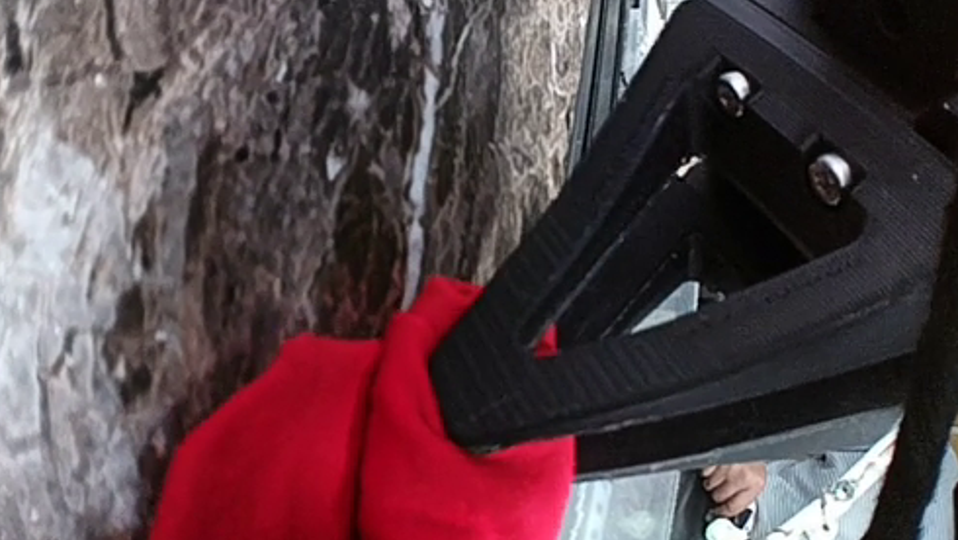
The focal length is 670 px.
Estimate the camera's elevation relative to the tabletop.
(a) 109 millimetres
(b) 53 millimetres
(b) 53 millimetres
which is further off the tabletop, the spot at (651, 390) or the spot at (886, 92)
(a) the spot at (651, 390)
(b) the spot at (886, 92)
(b) the spot at (886, 92)
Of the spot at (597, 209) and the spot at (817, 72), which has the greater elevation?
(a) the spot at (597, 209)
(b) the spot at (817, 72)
(b) the spot at (817, 72)
